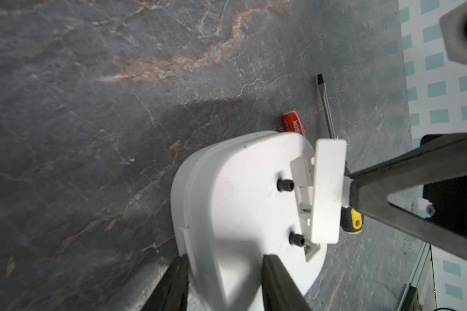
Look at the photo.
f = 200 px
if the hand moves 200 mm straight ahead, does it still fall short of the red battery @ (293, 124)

no

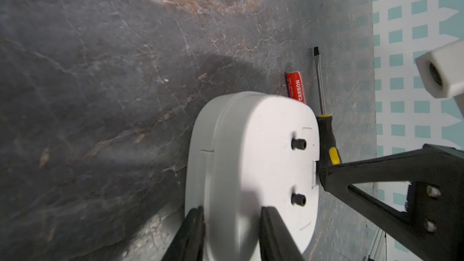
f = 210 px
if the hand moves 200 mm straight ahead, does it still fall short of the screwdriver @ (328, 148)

no

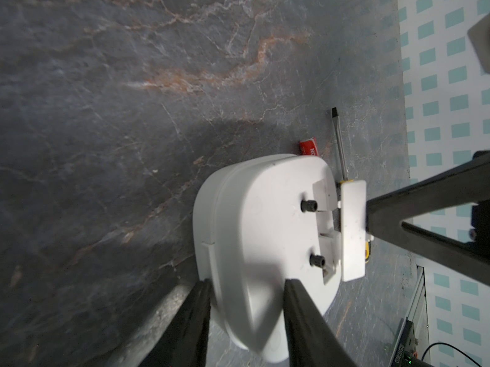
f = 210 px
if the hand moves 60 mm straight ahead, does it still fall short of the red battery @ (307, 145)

yes

